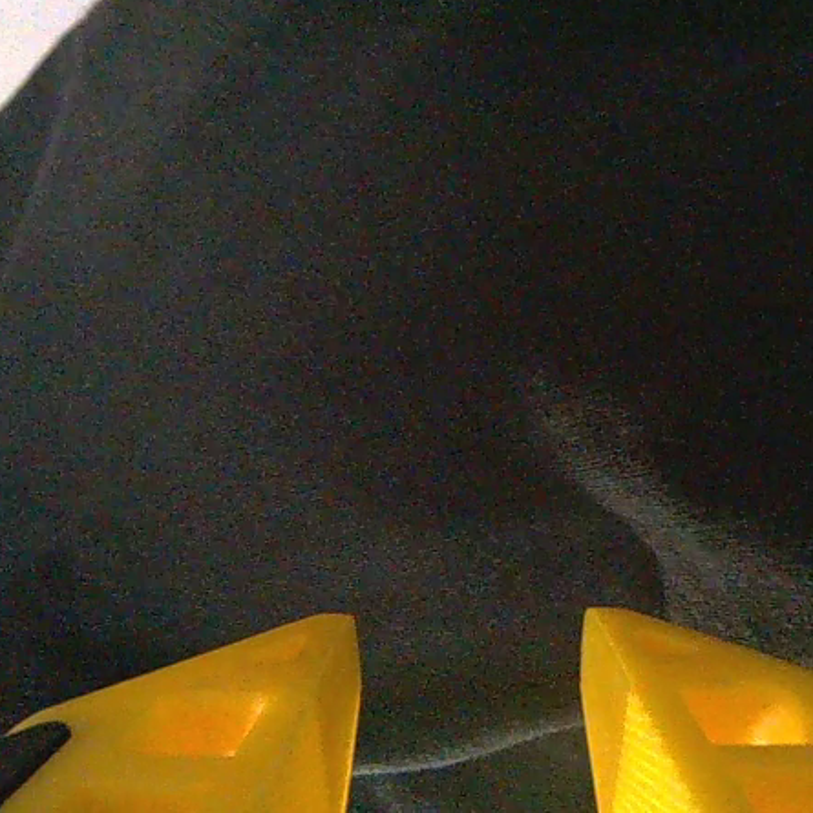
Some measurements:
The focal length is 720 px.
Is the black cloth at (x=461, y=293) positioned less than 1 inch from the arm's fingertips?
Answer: No.
